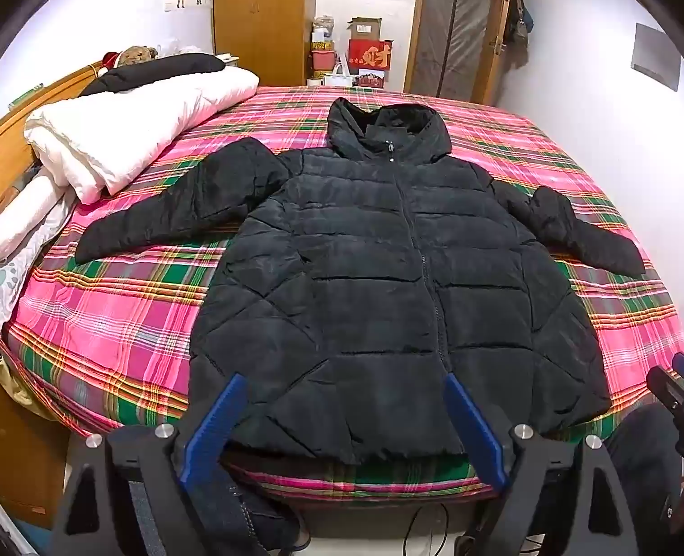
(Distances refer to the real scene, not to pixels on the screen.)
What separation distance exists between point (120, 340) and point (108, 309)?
2.69 inches

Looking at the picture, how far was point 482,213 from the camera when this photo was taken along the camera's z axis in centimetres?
41.6

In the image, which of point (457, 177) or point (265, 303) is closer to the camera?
point (265, 303)

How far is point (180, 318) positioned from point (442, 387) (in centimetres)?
29.9

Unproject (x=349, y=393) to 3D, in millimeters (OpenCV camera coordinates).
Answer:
(7, 98, 224)

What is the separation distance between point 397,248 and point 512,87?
2815 mm

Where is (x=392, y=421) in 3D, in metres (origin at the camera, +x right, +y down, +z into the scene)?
(0.043, 0.120, 0.209)

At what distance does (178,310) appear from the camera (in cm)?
30.0

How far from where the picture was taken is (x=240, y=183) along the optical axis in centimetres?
38.2

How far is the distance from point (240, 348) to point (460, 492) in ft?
0.87

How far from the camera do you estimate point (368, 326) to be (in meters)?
0.27

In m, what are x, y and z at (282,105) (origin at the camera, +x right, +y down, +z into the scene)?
(-0.222, -0.655, 0.887)

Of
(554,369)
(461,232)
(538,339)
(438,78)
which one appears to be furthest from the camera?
(438,78)

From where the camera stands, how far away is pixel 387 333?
0.865ft

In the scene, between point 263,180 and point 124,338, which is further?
point 263,180

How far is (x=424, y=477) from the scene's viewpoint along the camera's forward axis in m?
0.20

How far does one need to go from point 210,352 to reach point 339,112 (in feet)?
1.94

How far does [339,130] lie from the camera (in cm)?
54.1

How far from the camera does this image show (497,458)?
0.190ft

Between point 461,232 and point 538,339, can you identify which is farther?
point 461,232

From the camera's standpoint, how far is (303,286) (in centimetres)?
29.2

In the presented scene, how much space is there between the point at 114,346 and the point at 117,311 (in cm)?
5.8

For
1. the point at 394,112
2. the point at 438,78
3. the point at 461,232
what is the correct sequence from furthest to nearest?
the point at 438,78 > the point at 394,112 > the point at 461,232
